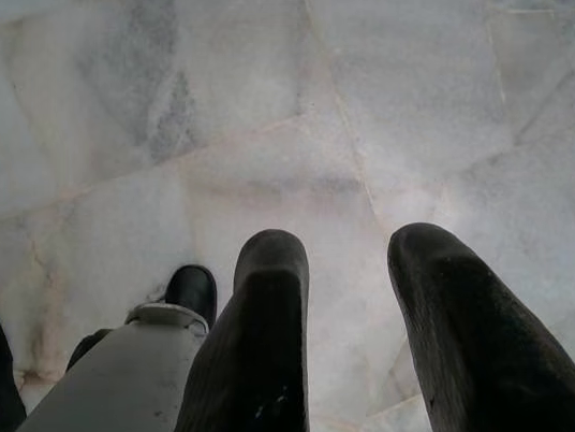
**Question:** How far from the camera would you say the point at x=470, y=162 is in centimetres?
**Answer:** 66.1

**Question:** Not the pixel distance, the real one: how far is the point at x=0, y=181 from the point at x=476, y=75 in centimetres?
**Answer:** 70.4

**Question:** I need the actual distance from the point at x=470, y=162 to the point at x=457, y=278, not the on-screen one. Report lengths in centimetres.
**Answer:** 65.0

